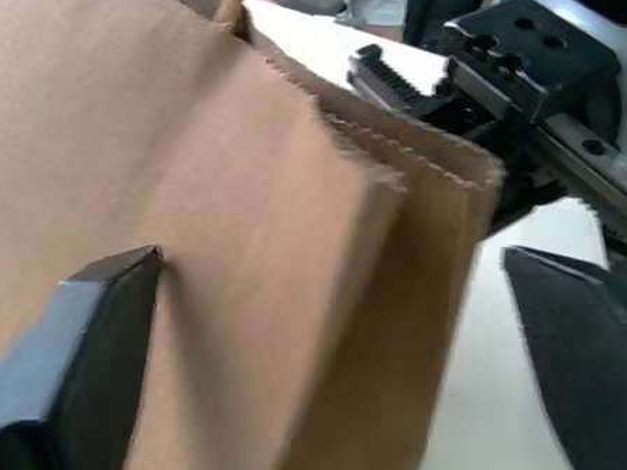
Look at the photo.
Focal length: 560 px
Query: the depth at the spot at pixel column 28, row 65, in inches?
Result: about 4.9 inches
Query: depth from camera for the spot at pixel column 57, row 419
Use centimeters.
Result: about 6.1 centimeters
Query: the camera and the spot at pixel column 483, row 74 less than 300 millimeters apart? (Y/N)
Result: Y
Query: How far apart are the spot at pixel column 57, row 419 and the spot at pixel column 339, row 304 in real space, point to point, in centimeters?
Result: about 4.0 centimeters
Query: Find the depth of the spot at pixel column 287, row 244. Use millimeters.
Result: about 86 millimeters
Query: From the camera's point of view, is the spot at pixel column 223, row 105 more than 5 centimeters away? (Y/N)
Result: Y
